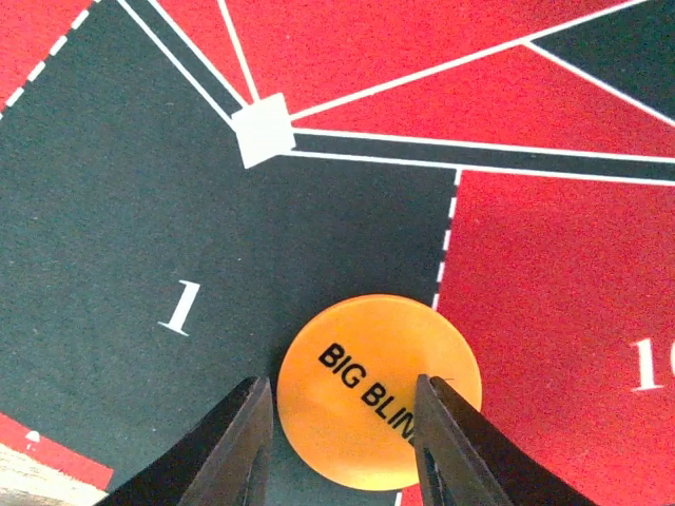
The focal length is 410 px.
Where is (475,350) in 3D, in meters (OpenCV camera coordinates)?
(0.034, 0.024, 0.099)

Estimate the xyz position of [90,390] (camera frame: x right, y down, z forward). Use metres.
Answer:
(-0.061, 0.034, 0.101)

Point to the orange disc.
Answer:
[348,389]

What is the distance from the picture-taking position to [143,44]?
0.294 ft

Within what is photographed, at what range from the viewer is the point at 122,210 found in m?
0.095

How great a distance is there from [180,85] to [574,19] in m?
0.088

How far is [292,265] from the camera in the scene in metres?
0.096

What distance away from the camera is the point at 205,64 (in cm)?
9.0

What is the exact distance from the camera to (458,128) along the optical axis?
0.092 meters

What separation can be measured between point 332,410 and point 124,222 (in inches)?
2.59

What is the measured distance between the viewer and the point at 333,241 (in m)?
0.096

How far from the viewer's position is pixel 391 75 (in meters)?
0.090

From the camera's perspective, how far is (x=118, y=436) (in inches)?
4.05

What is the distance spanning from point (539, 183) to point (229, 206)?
7.1 cm
